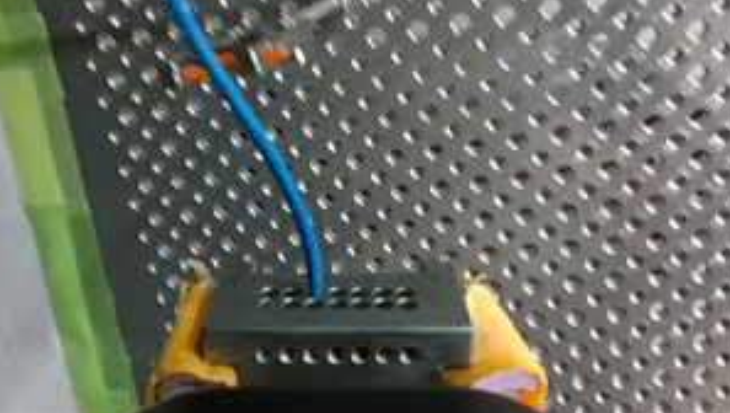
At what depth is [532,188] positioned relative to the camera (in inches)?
14.63

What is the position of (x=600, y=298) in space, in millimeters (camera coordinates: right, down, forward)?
(122, 48, 390)

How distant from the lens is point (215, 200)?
402 mm

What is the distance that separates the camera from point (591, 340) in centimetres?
39.7

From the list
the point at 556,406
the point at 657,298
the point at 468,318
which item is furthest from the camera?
the point at 556,406

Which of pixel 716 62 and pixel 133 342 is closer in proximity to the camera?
pixel 716 62

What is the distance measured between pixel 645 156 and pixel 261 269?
0.677 feet

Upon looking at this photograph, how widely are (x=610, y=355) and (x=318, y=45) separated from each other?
22.2 centimetres

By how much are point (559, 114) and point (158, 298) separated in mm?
248

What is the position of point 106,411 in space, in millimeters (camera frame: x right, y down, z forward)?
(-167, 133, 471)

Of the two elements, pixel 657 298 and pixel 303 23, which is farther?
pixel 657 298

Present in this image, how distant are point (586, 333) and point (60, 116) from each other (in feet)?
1.003

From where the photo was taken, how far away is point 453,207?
382mm

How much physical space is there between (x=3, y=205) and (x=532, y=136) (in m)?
0.304

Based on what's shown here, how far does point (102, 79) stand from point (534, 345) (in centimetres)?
27.2

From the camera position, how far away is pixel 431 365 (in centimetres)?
11.2

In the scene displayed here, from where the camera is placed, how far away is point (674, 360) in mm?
394

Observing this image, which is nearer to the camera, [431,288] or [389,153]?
[431,288]

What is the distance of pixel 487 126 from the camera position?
0.364 m

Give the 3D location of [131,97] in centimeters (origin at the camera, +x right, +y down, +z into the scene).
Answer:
(-12.4, -5.8, 38.8)

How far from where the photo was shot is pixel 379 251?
15.66 inches

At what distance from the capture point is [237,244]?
41.1cm

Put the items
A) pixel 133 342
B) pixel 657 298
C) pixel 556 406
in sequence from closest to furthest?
1. pixel 657 298
2. pixel 556 406
3. pixel 133 342
